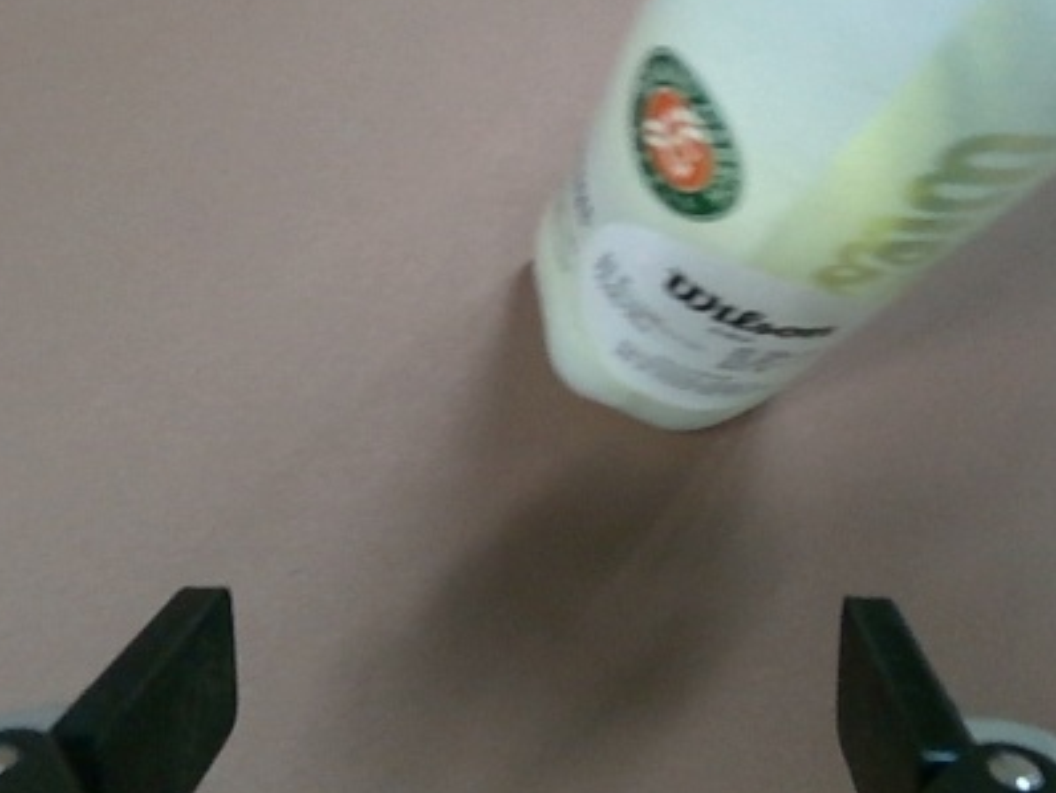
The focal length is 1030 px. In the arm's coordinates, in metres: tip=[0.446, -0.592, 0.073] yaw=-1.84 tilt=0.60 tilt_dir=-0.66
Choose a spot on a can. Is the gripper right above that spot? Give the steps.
Can: pixel (807, 205)
Where the gripper would land: (477, 690)
Offset right in the image: about 0.032 m
Offset up in the image: about 0.060 m
Image right, in the arm's axes = (cos(yaw), sin(yaw)) = (cos(-1.84), sin(-1.84)) = (-0.266, -0.964)
Image up, in the arm's axes = (-sin(yaw), cos(yaw)) = (0.964, -0.266)
Move = offset right * image right + offset up * image up = 0.032 * (-0.266, -0.964) + 0.060 * (0.964, -0.266) = (0.049, -0.047) m
Goal = tip + move = (0.446, -0.592) + (0.049, -0.047) = (0.495, -0.639) m
Distance to move = sqrt(0.049^2 + (-0.047)^2) = 0.068 m
Lined up (within 0.02 m)? 0.068 >= 0.02, so no
